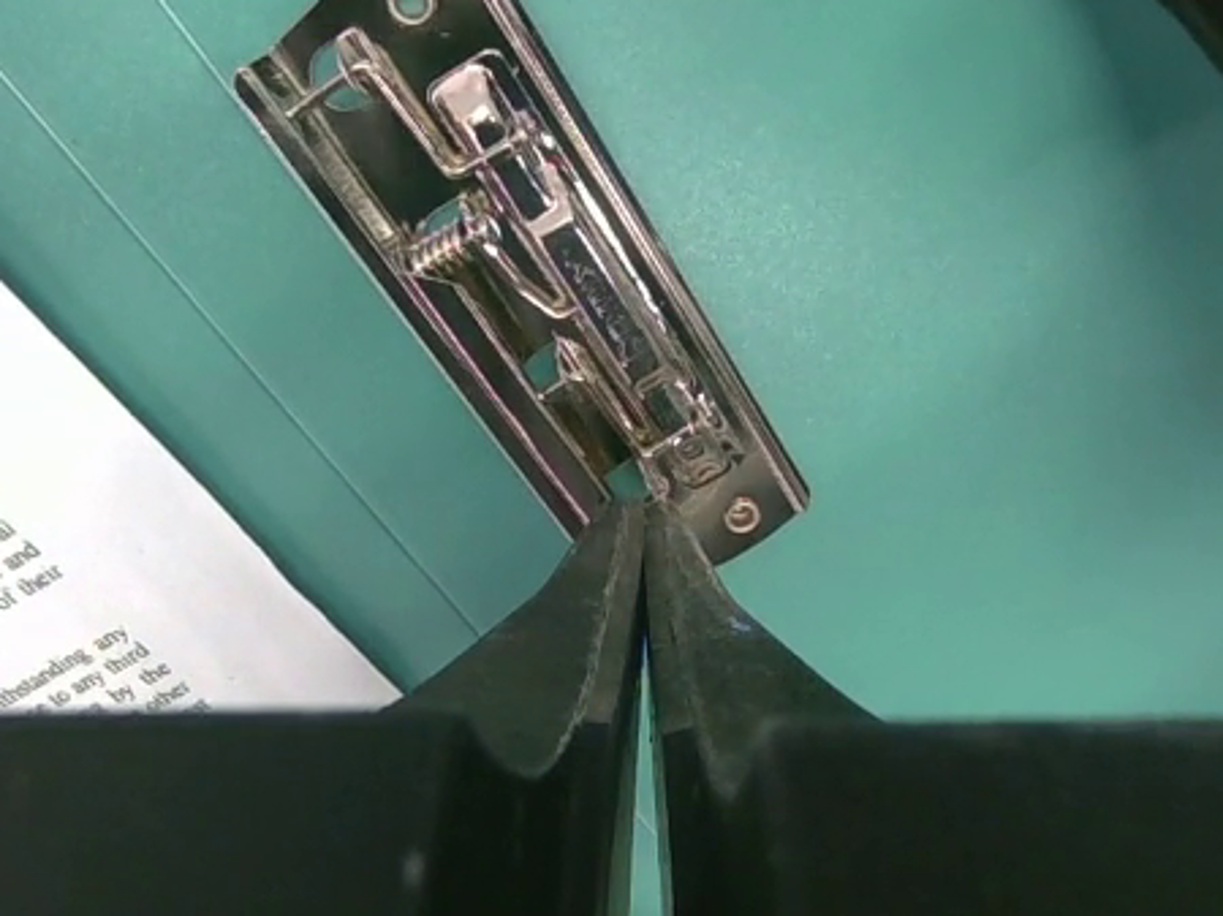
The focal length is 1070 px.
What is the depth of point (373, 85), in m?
0.13
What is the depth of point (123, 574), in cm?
15.1
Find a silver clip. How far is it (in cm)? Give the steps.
Location: (417, 107)
Edge pixels: (425, 336), (636, 207)
Apparent size = √((636 − 425)² + (336 − 207)²) = 247 px
True size ≈ 3.3 cm
Distance = focal length × true size ÷ apparent size = 1070 × 3.3 ÷ 247 = 14.3 cm
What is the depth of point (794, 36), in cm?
13.8
